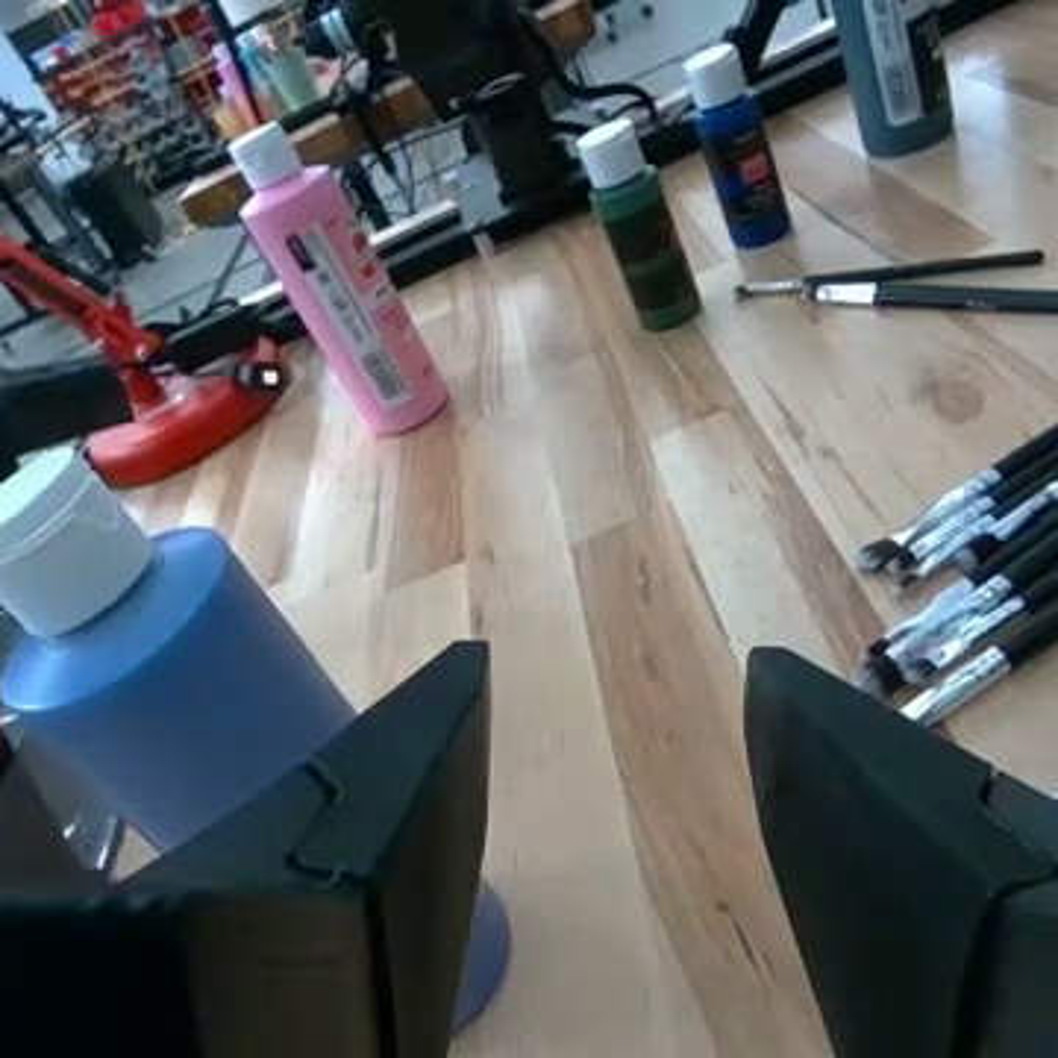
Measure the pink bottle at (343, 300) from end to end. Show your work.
Actual size ≈ 16.2 cm
Edge pixels: (254, 133), (412, 428)
Size in pixels = √((412 − 254)² + (428 − 133)²) = 335 px
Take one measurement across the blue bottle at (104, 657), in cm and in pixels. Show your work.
Actual size ≈ 4.7 cm
Edge pixels: (20, 721), (236, 559)
Size in pixels = √((236 − 20)² + (721 − 559)²) = 270 px
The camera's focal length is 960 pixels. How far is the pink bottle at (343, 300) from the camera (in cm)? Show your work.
Depth = focal length × actual size / size in pixels = 960 × 16.2 / 335 = 46.4 cm
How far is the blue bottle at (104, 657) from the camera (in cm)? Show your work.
Depth = focal length × actual size / size in pixels = 960 × 4.7 / 270 = 16.7 cm
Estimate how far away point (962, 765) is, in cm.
7.5
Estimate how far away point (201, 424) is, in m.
0.614
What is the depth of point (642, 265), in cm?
47.0
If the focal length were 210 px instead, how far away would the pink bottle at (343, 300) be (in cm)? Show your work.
Depth = focal length × actual size / size in pixels = 210 × 16.2 / 335 = 10.2 cm
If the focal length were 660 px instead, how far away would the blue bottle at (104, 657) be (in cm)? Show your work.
Depth = focal length × actual size / size in pixels = 660 × 4.7 / 270 = 11.5 cm
